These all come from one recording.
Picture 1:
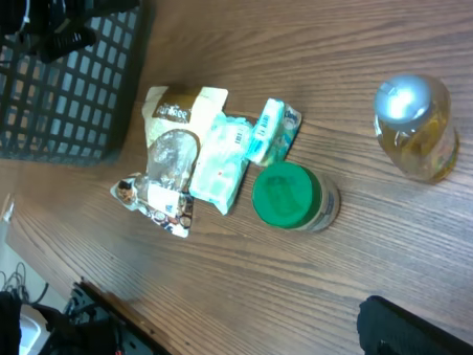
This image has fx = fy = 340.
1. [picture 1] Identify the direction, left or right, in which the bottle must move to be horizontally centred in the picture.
left
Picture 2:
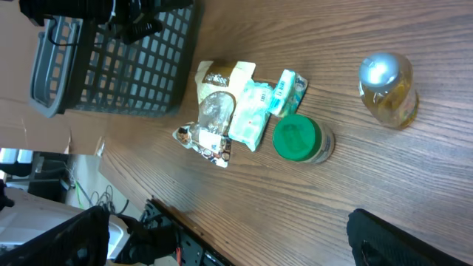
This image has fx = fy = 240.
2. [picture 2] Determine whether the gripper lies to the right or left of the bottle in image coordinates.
left
